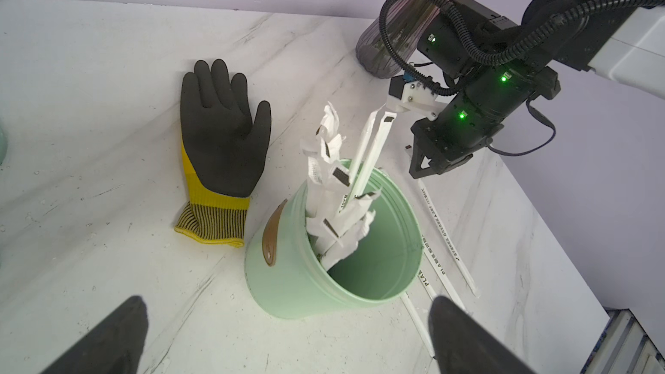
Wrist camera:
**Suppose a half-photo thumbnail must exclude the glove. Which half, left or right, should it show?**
right

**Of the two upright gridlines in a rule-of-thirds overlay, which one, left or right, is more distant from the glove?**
right

